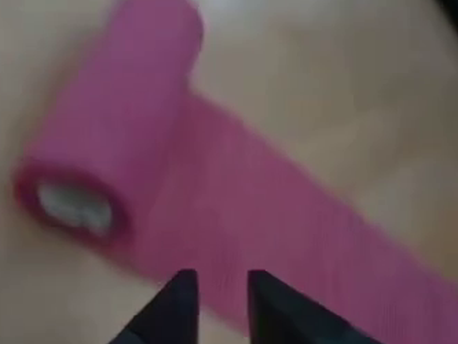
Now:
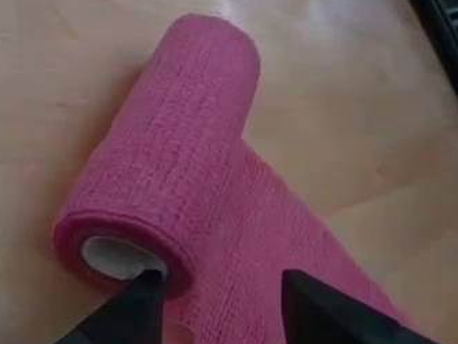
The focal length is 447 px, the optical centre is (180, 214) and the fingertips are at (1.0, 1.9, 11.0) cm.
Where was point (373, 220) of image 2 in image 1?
[345, 146]
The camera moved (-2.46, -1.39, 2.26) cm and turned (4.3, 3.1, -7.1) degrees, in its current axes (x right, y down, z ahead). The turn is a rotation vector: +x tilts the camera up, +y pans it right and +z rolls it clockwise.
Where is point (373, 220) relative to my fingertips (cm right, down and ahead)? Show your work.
Match in image 1: (345, 146)
Lens distortion: small
With the camera's turn undone = (345, 146) rotated by (-4.3, -3.1, 7.1) degrees = (322, 200)
Parallax in x = 322 - 373 = -51 px
Pixels from centre = 322 - 180 = 142 px
Depth = (focal length * move right - pixels from centre * move ahead) / parallax = (447 * (-2.46) - 142 * 2.26) / (-51) = (-1099.62 - 320.92) / (-51) = -1420.54 / (-51) = 27.9 cm
Right of the camera = (x - centre x) * depth / focal length = (373 - 180) * 27.9 / 447 = 12.0 cm
Down from the camera = (y - centre y) * depth / focal length = (220 - 214) * 27.9 / 447 = 0.4 cm
From the fingertips = (right, down, depth) - fingertips = (12.0, 0.4, 27.9) - (1.0, 1.9, 11.0) = (11.0, -1.5, 16.9) cm
Between the fingers? no
